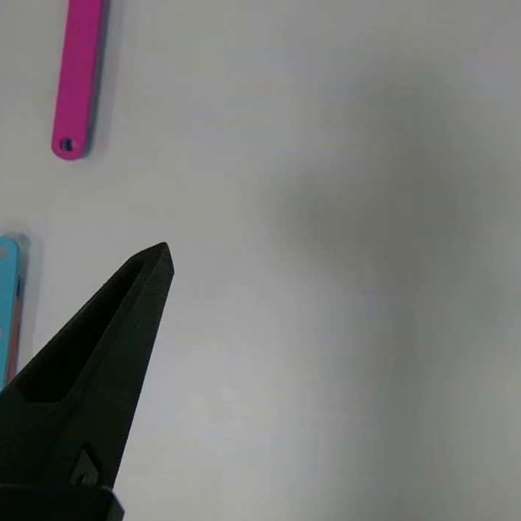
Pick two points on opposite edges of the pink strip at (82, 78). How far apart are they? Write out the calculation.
Actual span ≈ 2.3 cm
Endpoints: (60, 76), (97, 81)
Apparent span = √((97 - 60)² + (81 - 76)²) = 37 px
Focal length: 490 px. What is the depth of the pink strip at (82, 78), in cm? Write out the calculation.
Distance from the camera = focal length × actual span / apparent span = 490 × 2.3 / 37 = 30.5 cm
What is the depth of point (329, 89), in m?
0.31
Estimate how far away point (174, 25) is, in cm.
31.1
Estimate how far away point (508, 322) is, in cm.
31.6
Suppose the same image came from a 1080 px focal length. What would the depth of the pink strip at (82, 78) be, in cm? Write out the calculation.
Distance from the camera = focal length × actual span / apparent span = 1080 × 2.3 / 37 = 67.1 cm
